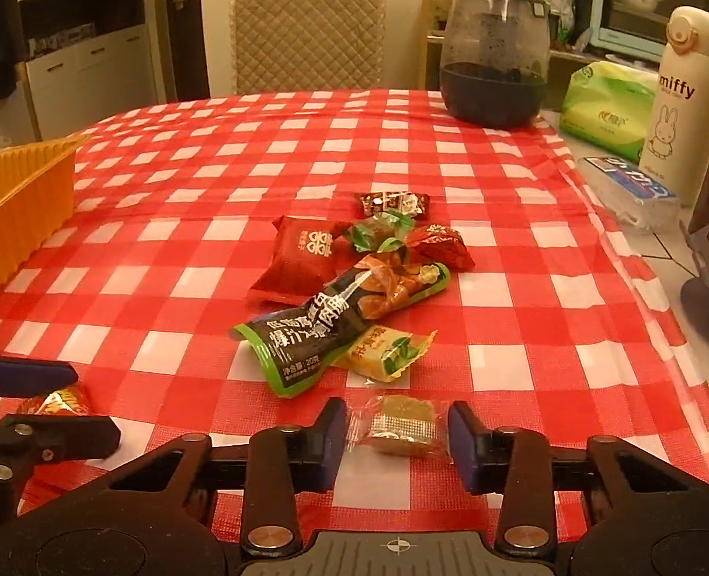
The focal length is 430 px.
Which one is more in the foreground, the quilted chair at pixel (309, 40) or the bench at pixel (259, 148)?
The bench
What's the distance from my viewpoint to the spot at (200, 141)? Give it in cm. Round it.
45 cm
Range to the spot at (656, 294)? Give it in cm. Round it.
21 cm
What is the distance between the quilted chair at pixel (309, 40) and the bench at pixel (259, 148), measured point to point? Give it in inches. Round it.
33 in
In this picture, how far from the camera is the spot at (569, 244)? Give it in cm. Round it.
26 cm
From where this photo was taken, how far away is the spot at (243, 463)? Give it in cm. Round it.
9 cm
